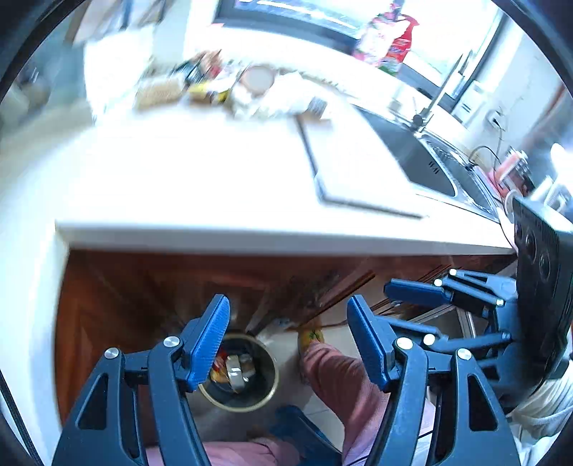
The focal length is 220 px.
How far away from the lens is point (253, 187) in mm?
198

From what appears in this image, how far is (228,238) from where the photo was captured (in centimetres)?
17.8

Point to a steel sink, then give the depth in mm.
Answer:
(423,157), 536 mm

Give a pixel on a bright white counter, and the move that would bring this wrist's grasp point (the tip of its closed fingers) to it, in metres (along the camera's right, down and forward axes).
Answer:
(179, 186), offset (-0.094, -0.085, 0.046)

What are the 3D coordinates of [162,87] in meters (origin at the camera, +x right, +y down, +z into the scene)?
(-0.177, -0.224, 0.221)

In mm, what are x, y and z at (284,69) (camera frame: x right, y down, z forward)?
(-1, -481, 475)

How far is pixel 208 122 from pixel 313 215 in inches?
7.38

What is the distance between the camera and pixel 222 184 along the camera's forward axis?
0.191 metres

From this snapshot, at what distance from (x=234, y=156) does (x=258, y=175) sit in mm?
38

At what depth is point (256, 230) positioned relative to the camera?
6.95 inches

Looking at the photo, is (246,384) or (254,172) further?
(246,384)

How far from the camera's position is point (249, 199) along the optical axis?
0.189m

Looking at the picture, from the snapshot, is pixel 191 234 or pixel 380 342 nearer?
pixel 380 342

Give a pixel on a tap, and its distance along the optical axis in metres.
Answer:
(435,96), 0.449 metres

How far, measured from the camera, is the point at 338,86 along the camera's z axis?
531mm

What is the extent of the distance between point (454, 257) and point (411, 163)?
0.346 metres

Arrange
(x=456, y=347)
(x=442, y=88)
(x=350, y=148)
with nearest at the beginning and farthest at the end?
(x=456, y=347), (x=350, y=148), (x=442, y=88)

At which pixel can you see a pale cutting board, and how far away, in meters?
(358, 168), 0.257 meters

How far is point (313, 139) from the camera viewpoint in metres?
0.266

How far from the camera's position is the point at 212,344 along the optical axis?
8.7cm

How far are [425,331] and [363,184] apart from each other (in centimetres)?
17.8

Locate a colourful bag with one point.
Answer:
[388,42]
